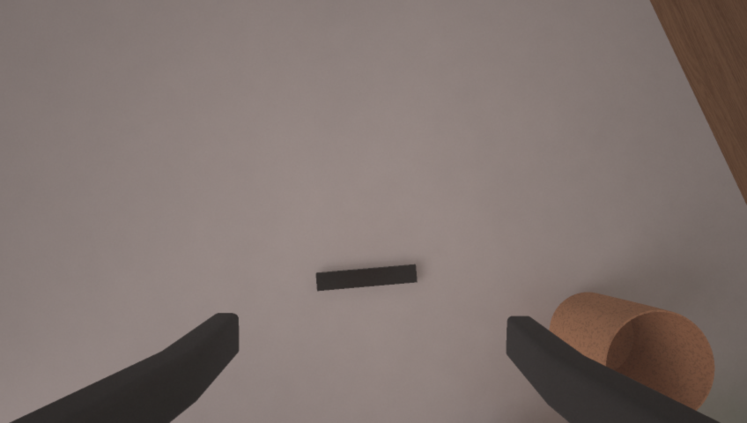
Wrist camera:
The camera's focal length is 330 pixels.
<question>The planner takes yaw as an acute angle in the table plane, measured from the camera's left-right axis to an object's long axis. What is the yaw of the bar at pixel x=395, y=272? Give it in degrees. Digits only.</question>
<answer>5</answer>
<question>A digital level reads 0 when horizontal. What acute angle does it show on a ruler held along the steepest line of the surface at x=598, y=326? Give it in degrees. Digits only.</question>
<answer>88</answer>
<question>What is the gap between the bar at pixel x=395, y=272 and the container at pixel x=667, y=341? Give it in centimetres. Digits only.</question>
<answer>11.4</answer>
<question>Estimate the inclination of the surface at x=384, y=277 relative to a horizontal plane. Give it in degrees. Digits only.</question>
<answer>0</answer>
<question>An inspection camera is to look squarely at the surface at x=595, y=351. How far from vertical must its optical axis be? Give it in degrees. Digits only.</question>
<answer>88</answer>
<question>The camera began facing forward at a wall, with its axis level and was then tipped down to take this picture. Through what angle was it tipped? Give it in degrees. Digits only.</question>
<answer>88</answer>
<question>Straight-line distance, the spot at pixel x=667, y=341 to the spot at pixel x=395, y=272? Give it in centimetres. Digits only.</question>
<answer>19.8</answer>
